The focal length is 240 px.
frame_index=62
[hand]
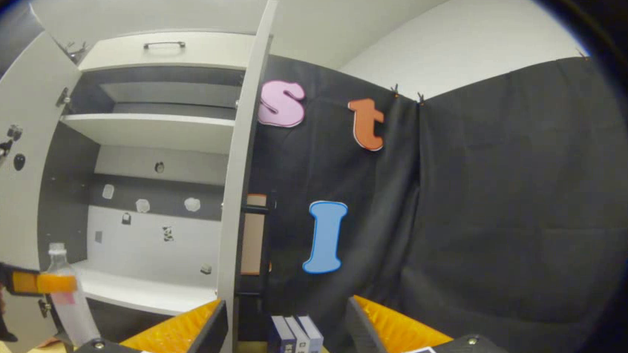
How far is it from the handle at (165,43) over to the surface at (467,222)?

108.8 cm

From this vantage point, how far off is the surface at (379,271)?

82.0 cm

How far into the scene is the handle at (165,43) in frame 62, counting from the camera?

44.3 cm

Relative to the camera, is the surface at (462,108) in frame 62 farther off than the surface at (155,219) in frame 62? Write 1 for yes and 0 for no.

1

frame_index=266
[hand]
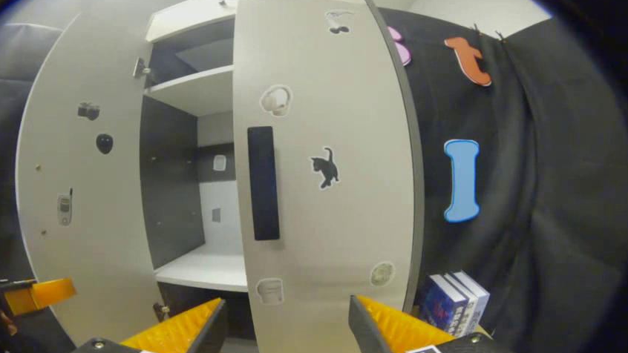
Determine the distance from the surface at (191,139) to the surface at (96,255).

47.7 cm

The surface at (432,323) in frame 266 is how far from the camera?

42.2 cm

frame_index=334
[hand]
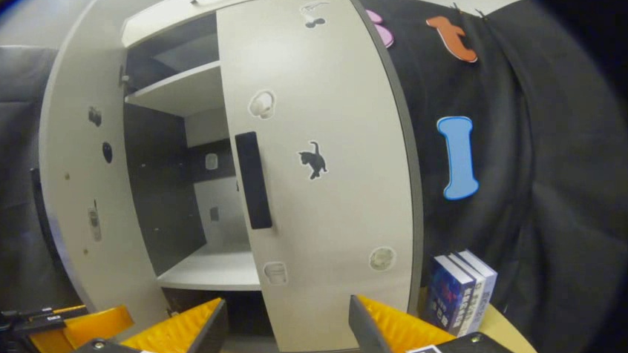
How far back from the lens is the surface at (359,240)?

36.1 cm

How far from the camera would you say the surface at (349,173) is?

35.3 cm

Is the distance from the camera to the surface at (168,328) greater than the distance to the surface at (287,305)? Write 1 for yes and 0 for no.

0

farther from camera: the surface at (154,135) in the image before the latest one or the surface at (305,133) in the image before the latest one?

The surface at (154,135) in the image before the latest one

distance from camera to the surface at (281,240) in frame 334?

36.9 cm

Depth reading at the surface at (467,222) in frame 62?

67.3 cm

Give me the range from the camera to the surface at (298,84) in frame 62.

91.5 cm

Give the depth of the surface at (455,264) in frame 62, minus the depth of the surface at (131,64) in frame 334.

27.6 cm

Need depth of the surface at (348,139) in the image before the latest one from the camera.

32.6 cm

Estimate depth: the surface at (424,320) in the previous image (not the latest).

47.0 cm

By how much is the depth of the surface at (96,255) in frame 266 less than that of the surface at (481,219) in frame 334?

44.0 cm

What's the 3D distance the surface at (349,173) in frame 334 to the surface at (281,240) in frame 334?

16.2 cm

